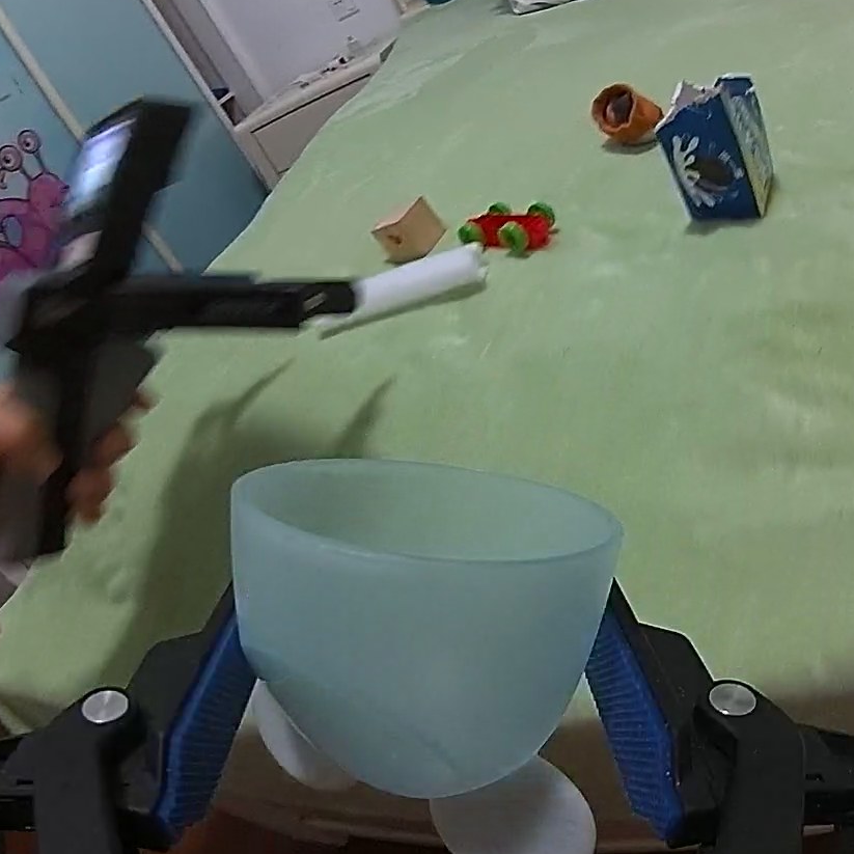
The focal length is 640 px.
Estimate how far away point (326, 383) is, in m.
0.385
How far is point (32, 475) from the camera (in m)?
0.245
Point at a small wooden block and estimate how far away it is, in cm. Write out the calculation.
Position in the image: (412, 229)
Edges: (384, 250), (438, 216)
Apparent span = √((438 − 384)² + (250 − 216)²) = 64 px
Real span ≈ 4.8 cm
Depth = focal length × real span / apparent span = 640 × 4.8 / 64 = 48.0 cm
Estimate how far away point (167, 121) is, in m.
0.233
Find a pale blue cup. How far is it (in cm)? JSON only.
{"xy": [417, 613], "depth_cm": 8.0}
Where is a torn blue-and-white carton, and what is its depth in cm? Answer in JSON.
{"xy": [712, 136], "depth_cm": 29.9}
